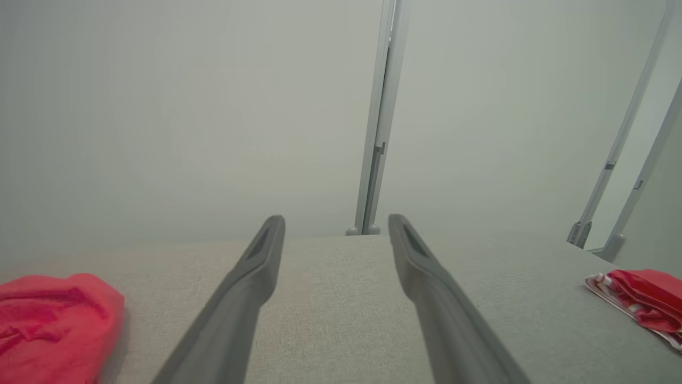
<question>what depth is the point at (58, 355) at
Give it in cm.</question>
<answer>Approx. 16.8 cm.</answer>
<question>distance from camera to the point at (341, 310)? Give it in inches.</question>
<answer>Approx. 11.5 in.</answer>
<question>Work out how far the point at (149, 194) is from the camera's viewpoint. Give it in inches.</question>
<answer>Approx. 24.0 in.</answer>
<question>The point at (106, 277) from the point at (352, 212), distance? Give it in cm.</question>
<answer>Approx. 57.6 cm.</answer>
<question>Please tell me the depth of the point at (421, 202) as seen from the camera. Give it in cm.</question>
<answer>Approx. 84.8 cm.</answer>
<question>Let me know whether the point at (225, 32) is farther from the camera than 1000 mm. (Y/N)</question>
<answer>N.</answer>
